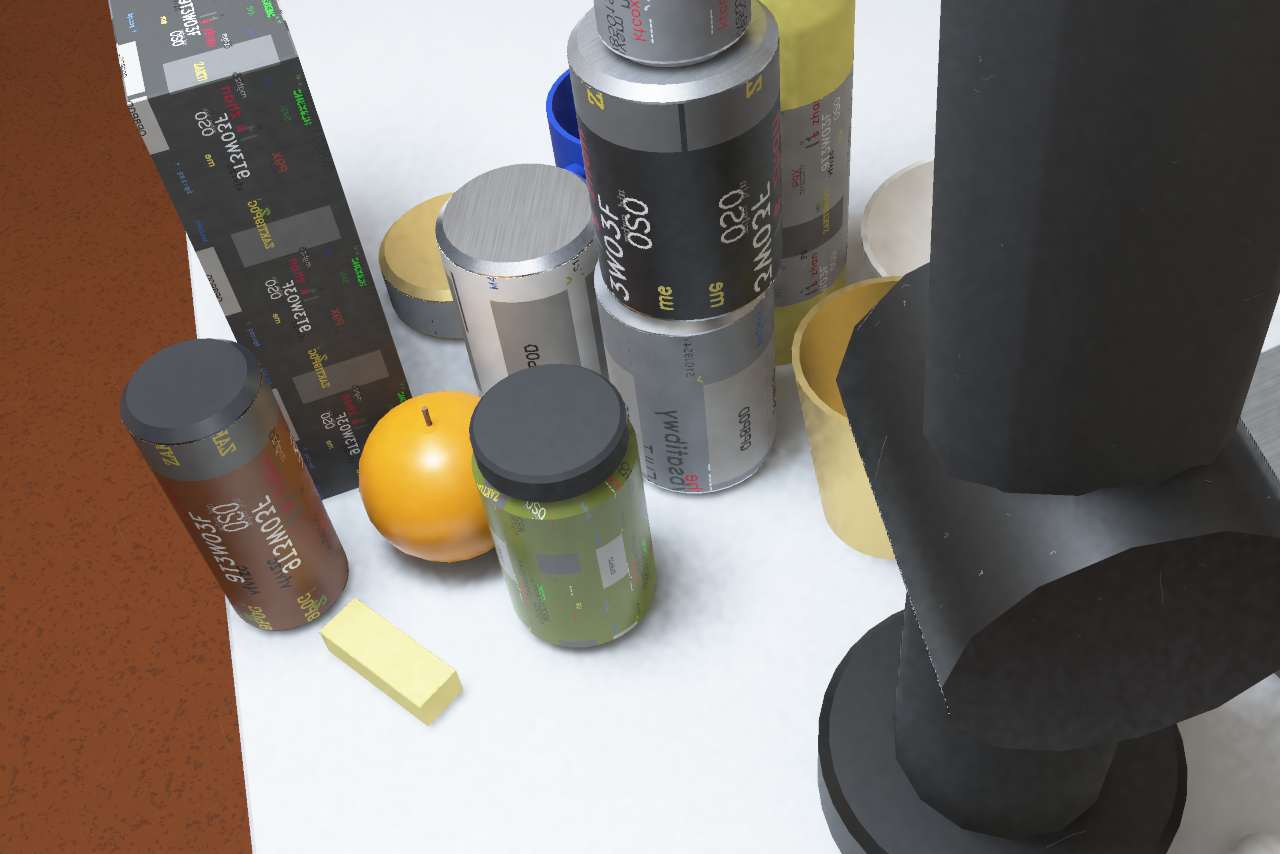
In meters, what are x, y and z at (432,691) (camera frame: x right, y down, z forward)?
(-0.083, 0.106, 0.527)

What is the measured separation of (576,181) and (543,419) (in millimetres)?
143

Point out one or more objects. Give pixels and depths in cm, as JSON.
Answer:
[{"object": "block", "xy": [392, 661], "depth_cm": 53.8}, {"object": "can", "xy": [236, 480], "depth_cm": 49.4}]

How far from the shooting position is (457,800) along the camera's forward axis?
51.3cm

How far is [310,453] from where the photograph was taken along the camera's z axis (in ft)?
1.95

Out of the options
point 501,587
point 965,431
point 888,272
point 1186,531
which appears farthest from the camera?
point 888,272

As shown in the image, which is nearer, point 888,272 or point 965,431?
point 965,431

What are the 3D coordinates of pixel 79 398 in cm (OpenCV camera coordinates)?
(-72.2, -3.7, 169.6)

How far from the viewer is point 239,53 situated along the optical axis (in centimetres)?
46.1

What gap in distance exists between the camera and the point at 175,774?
1.33 meters

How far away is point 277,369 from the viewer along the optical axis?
0.55 m

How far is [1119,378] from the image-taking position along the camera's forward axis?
0.27 m

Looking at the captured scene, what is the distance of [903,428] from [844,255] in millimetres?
288

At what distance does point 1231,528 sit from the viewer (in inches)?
11.50

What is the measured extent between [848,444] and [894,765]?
11.9cm

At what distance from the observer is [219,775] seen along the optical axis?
1325 mm

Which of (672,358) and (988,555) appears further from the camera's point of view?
(672,358)

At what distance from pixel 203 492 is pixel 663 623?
0.636 ft
